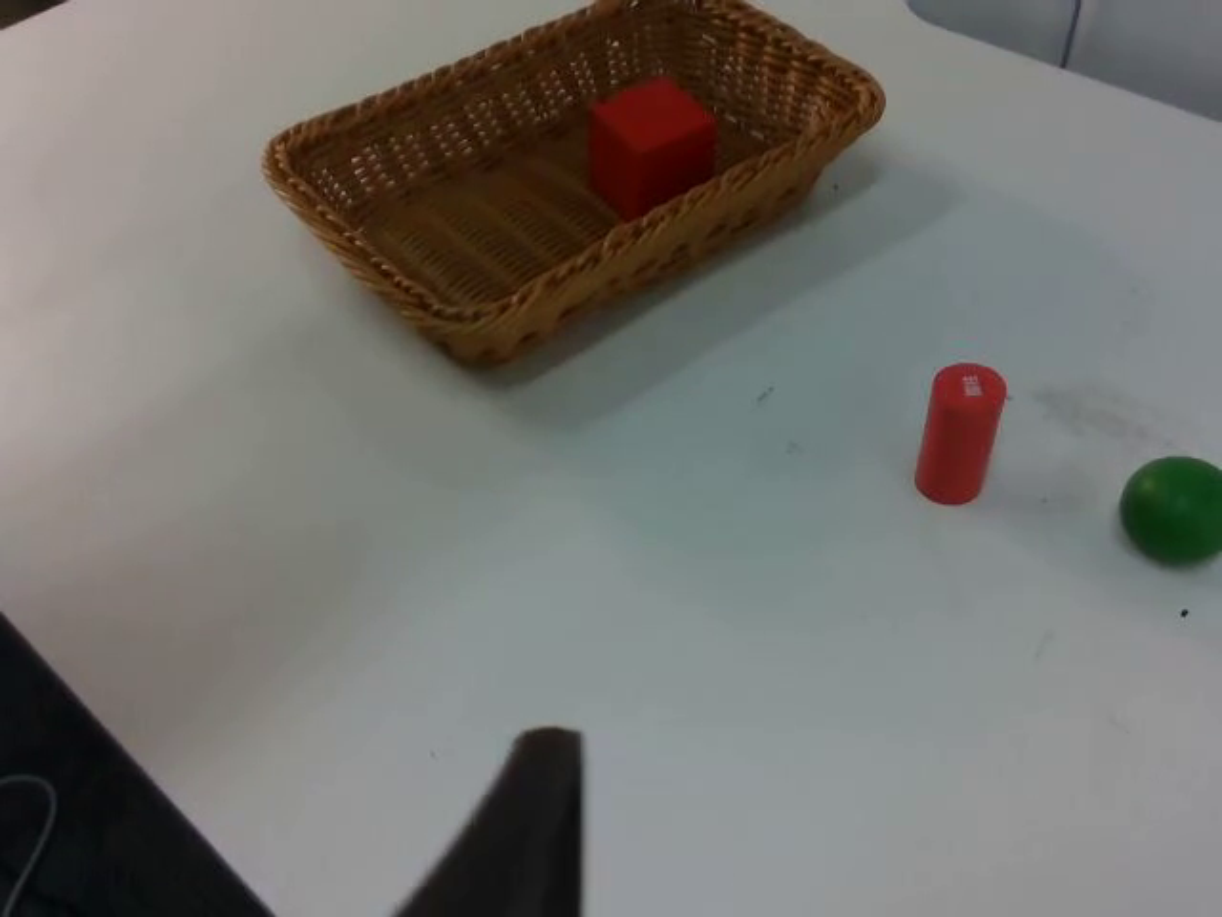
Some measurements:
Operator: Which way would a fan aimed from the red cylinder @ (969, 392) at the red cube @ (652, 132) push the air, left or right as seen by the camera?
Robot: Left.
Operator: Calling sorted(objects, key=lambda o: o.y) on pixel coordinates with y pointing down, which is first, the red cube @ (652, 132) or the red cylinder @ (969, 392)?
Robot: The red cube.
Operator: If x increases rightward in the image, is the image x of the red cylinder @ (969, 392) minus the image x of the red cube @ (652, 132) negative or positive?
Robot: Positive.
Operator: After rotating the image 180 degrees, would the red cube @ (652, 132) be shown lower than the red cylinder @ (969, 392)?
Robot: Yes.
